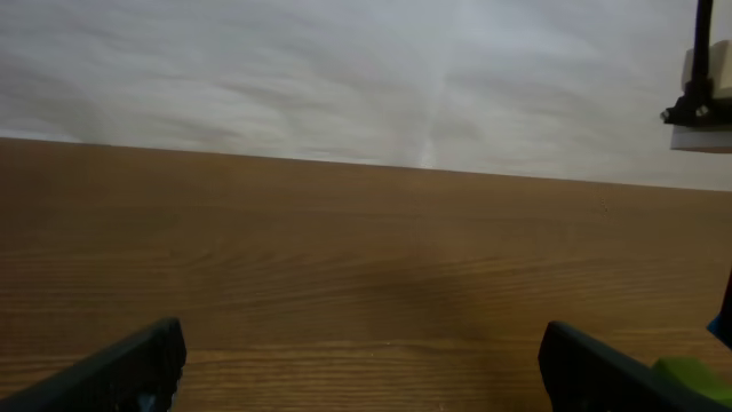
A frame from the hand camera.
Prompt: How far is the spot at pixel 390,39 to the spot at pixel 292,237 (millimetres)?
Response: The real-world distance between the spot at pixel 390,39 and the spot at pixel 292,237 is approximately 338 mm.

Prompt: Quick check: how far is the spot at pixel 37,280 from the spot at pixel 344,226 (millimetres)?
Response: The straight-line distance between the spot at pixel 37,280 and the spot at pixel 344,226 is 307 mm.

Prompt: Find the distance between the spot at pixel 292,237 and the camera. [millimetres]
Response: By my estimate, the spot at pixel 292,237 is 436 mm from the camera.

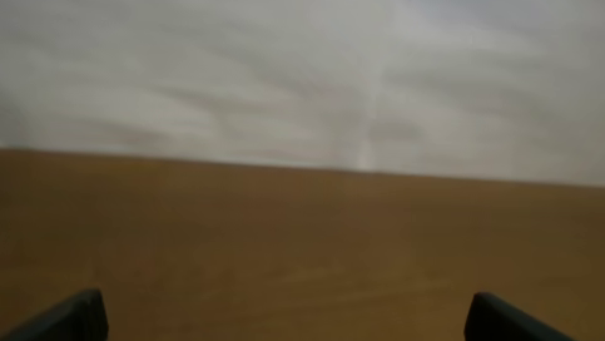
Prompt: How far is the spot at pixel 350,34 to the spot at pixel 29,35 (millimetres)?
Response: The real-world distance between the spot at pixel 350,34 and the spot at pixel 29,35 is approximately 442 mm.

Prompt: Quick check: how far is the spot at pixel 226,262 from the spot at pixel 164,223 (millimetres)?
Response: The straight-line distance between the spot at pixel 226,262 and the spot at pixel 164,223 is 101 mm.

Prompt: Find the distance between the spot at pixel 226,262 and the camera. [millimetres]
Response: By my estimate, the spot at pixel 226,262 is 430 mm from the camera.

